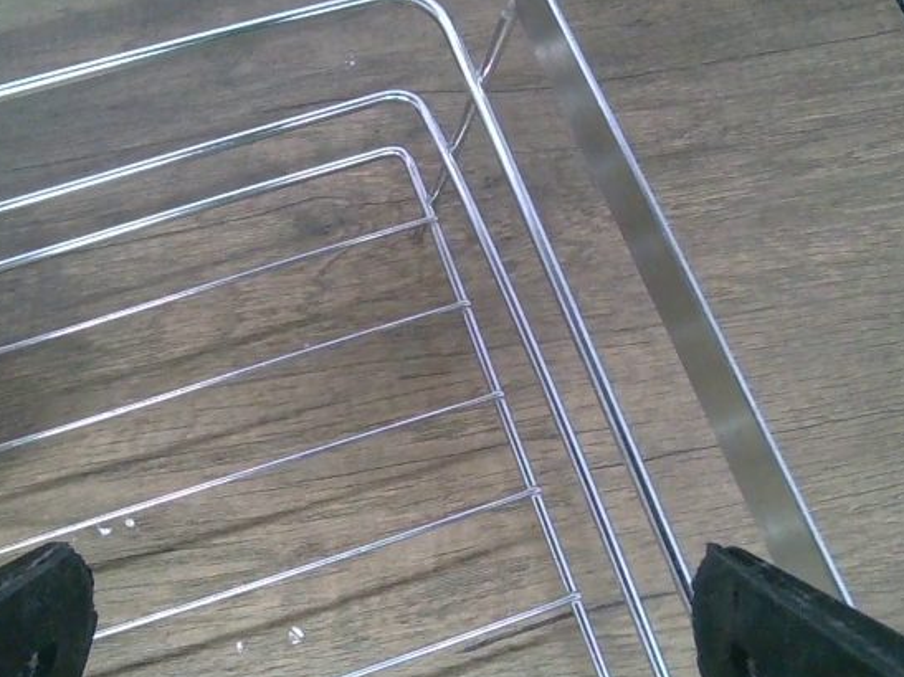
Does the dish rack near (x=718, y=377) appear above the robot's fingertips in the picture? Yes.
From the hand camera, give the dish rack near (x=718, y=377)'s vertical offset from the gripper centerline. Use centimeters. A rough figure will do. That's 2 cm up, gripper frame.
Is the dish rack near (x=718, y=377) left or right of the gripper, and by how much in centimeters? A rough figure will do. 5 cm to the right to line up with the dish rack near (x=718, y=377).
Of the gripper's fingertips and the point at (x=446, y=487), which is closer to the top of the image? The point at (x=446, y=487) is nearer the top of the image than the gripper's fingertips.
